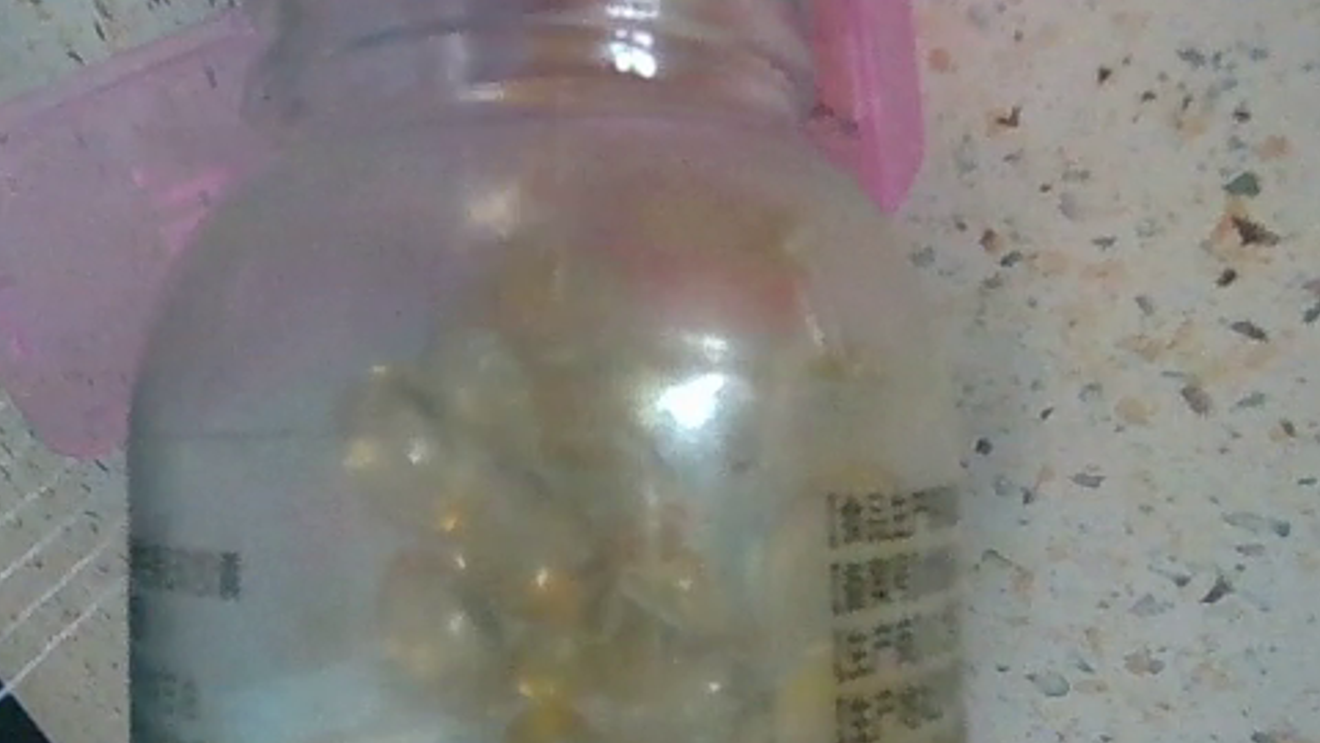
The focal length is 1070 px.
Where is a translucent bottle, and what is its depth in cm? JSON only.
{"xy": [545, 452], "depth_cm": 5.1}
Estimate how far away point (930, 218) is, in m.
0.10
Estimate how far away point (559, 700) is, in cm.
4.9
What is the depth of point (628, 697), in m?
0.05
